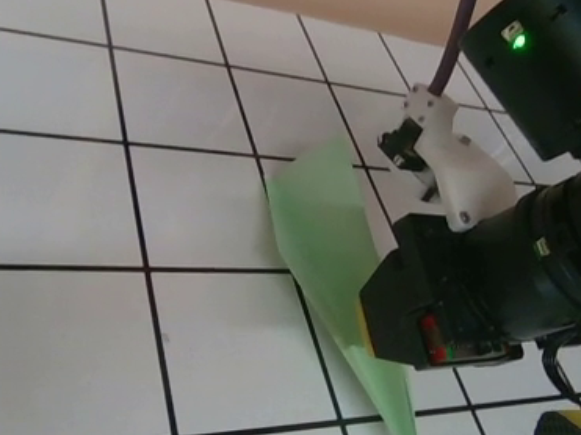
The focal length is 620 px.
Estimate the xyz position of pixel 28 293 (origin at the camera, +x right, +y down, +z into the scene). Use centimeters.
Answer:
(-13.8, 4.0, 31.4)

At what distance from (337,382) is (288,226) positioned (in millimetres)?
111

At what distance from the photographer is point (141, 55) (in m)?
0.47

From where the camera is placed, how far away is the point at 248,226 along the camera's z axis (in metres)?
0.41

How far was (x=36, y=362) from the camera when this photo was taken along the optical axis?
0.966 feet

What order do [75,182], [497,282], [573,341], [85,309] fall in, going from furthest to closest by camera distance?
[75,182] → [85,309] → [573,341] → [497,282]

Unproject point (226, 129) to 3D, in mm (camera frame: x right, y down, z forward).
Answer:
(-49, -67, 465)

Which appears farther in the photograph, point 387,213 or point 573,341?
point 387,213

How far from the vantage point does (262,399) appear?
1.118 ft

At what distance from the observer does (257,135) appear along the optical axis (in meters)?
0.48

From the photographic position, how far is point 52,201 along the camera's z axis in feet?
1.17

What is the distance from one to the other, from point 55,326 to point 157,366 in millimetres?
57

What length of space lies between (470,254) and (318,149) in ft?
0.73

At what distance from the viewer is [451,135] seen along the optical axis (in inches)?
12.45

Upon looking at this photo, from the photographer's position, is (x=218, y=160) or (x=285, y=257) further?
(x=218, y=160)

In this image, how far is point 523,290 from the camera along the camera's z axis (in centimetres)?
26.3

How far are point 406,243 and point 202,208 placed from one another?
0.16 m

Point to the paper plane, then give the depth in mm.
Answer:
[329,233], 435 mm
